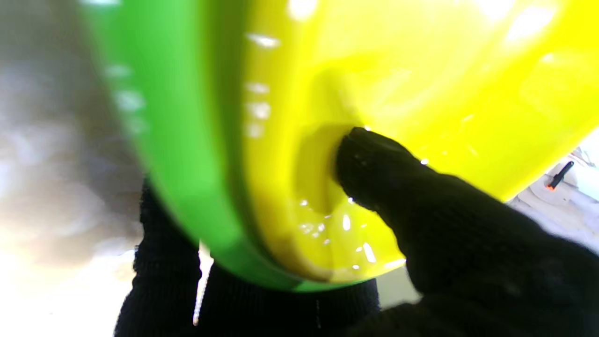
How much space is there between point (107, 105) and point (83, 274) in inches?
3.14

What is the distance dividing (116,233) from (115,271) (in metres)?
0.027

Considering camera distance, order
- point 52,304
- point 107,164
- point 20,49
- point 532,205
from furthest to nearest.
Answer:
point 532,205
point 52,304
point 107,164
point 20,49

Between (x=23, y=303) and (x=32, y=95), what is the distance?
0.090 m

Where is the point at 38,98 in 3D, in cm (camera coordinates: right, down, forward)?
(-6.2, -1.7, 6.2)

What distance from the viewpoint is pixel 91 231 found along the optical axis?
0.312 feet

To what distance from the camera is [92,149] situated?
0.253 ft

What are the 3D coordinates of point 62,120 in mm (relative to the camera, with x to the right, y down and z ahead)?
(-61, -13, 68)

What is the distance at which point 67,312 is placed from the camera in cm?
11.4

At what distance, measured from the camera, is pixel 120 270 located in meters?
0.117

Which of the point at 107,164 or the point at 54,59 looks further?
the point at 107,164

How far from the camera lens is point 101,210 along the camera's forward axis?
0.303ft

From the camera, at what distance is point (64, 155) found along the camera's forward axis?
0.074 m

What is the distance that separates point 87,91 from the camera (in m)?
0.067

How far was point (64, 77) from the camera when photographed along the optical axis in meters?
0.062

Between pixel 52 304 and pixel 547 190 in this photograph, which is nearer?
pixel 52 304

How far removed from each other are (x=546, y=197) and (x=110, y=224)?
1.160 meters

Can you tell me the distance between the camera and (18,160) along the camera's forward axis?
0.222 feet

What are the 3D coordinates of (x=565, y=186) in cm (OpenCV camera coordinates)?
(93.3, 6.6, 84.7)

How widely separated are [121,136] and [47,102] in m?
0.020

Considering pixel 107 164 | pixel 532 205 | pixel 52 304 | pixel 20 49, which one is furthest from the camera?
pixel 532 205

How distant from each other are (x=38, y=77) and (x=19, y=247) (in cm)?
6.1

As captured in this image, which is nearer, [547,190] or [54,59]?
[54,59]
